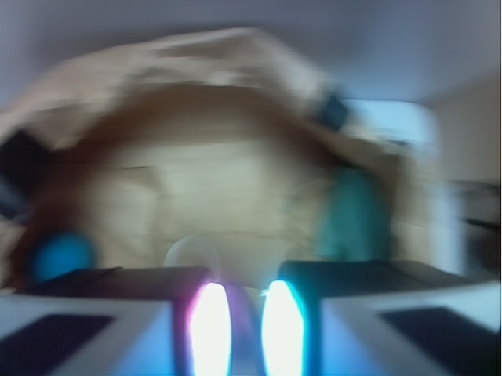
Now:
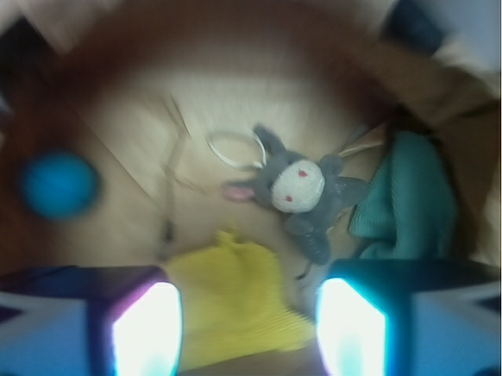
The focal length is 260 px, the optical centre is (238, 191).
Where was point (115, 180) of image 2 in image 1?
[105, 243]
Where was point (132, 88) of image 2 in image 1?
[115, 162]
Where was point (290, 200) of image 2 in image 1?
moved
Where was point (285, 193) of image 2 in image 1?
moved
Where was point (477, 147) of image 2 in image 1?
moved
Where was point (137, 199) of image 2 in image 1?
[127, 257]
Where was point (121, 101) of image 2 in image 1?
[106, 174]
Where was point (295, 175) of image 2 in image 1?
moved
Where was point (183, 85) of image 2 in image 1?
[159, 156]
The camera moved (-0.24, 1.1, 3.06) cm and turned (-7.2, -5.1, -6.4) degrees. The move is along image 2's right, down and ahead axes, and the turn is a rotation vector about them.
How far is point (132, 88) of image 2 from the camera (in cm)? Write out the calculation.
In image 1: (115, 162)
Lens distortion: small
With the camera's turn undone = (115, 162) rotated by (7.2, 5.1, 6.4) degrees = (145, 118)
Disparity in y = 118 - 88 = 30 px
Pixels from centre = 118 - 191 = -73 px
Depth = (focal length * move down - pixels from centre * move ahead) / disparity = (260 * 1.1 - (-73) * 3.06) / 30 = (286 - (-223.38)) / 30 = 509.38 / 30 = 17.0 cm
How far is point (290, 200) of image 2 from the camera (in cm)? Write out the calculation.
In image 1: it moved, so can't triangulate
Depth by eye ~ 16.5 cm
